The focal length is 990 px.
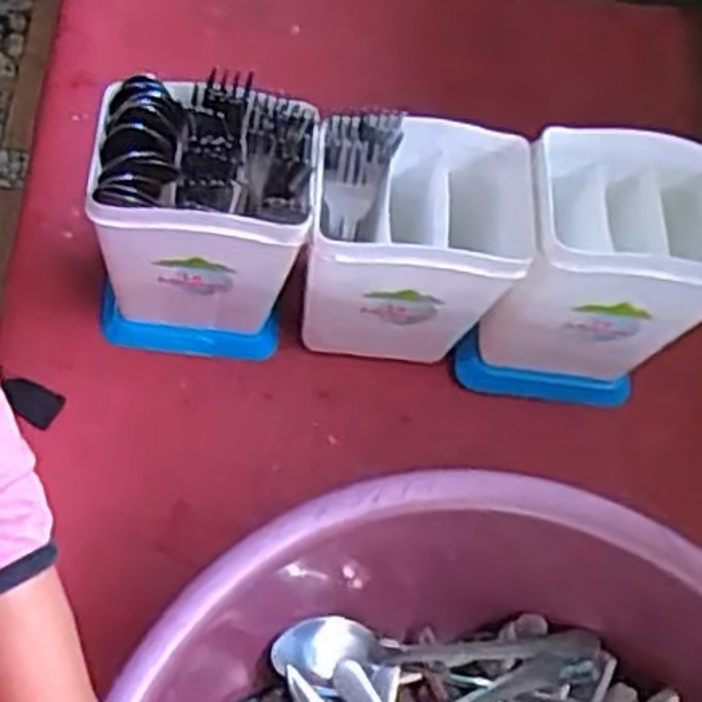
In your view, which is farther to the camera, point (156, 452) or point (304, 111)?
point (156, 452)

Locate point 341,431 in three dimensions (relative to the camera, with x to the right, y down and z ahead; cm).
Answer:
(-0.8, 5.2, 65.9)

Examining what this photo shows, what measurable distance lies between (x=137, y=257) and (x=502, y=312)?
0.717 feet

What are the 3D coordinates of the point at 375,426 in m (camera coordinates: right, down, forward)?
(0.014, 0.049, 0.663)

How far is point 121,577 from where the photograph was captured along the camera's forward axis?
22.89 inches

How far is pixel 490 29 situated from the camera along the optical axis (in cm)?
84.4

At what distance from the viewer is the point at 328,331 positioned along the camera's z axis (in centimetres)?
63.6

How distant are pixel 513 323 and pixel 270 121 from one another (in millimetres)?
195

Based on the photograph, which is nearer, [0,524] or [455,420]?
[0,524]

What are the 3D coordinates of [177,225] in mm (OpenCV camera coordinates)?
(-94, -68, 523)

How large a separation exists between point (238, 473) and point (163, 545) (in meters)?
0.067

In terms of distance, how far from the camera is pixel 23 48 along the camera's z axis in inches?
61.33

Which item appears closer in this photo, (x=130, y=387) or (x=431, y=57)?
(x=130, y=387)

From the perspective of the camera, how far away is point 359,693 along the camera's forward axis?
557 millimetres

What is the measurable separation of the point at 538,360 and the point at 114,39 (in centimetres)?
41.3

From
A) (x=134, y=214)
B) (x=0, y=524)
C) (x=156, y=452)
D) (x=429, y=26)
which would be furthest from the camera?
(x=429, y=26)

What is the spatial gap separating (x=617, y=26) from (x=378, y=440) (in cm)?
44.2

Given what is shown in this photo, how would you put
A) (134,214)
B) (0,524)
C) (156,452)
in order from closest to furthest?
1. (0,524)
2. (134,214)
3. (156,452)

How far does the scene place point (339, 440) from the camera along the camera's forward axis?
0.656 meters

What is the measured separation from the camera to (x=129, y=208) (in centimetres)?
50.8

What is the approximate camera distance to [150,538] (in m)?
0.595

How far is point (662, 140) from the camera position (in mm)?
588

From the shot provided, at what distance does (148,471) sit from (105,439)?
35 mm
